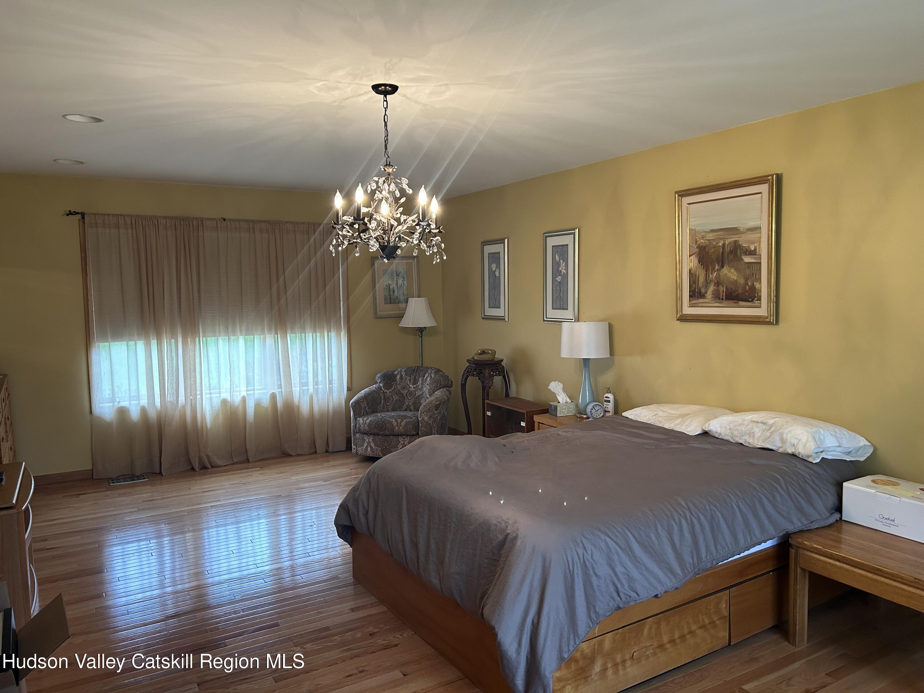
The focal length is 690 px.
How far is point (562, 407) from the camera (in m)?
5.21
